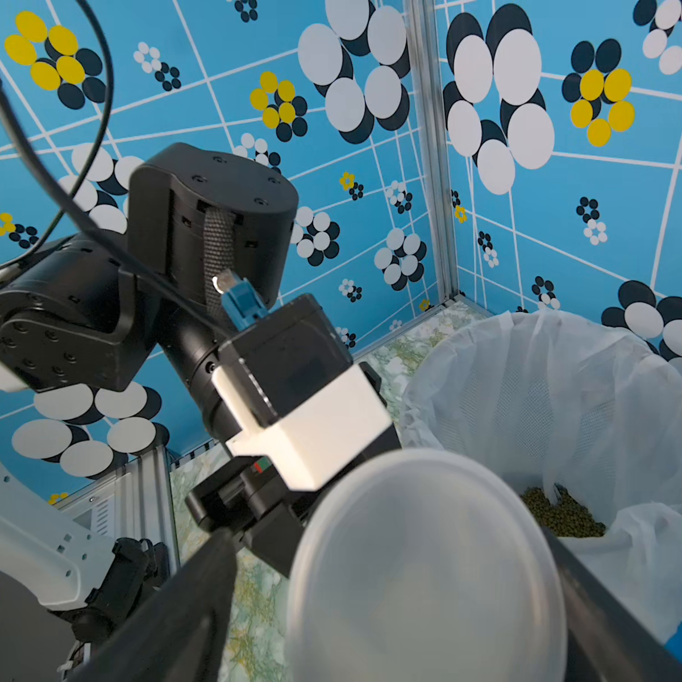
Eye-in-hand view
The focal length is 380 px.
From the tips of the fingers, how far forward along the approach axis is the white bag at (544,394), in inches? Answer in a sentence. For the fingertips to be even with the white bag at (544,394), the arm must advance 12.0 in.
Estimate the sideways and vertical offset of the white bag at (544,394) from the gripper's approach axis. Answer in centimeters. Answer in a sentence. In gripper coordinates, pointing the fingers straight at the white bag at (544,394) calls for a shift of 19.8 cm to the right and 16.7 cm down.
